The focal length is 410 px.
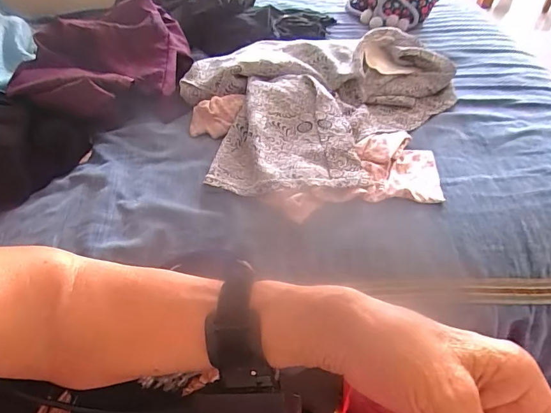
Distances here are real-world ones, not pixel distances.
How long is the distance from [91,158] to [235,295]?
1.373 feet

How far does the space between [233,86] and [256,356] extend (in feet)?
1.581

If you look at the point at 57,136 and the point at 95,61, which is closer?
the point at 57,136

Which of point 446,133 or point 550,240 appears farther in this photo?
point 446,133

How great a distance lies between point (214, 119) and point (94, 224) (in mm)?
248

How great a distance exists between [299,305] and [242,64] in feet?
1.627

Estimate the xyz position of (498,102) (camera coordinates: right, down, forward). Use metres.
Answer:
(0.353, -0.165, 0.715)

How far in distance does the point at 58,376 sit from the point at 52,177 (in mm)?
347

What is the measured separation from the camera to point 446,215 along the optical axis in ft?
1.759

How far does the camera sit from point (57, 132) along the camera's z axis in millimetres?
551

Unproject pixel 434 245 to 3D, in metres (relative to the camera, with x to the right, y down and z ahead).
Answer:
(0.182, 0.047, 0.501)

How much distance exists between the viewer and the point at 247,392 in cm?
25.9

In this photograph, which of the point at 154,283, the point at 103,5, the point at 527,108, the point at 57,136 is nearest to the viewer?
the point at 154,283

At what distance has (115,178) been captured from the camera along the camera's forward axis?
54.4cm

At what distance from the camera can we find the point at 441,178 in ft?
1.906

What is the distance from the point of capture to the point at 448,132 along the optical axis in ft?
2.171

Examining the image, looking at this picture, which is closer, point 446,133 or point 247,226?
point 247,226

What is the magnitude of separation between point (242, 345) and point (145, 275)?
8.8 centimetres

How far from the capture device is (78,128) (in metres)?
0.560

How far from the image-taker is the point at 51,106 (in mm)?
549

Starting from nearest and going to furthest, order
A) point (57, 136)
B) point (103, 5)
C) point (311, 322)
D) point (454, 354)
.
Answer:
point (454, 354) < point (311, 322) < point (57, 136) < point (103, 5)

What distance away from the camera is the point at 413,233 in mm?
504

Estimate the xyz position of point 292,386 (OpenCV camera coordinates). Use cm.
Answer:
(3.0, 35.1, 79.0)
